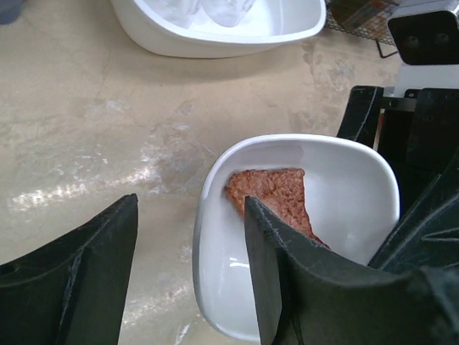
Question: What lateral correction lines the TCP up with the bowl at pixel (x=350, y=183)? (in cm)
Answer: 8.2 cm right

Question: How far should I advance the hand so its fingertips are level with the bowl at pixel (x=350, y=183)? (in cm)
Answer: around 1.9 cm

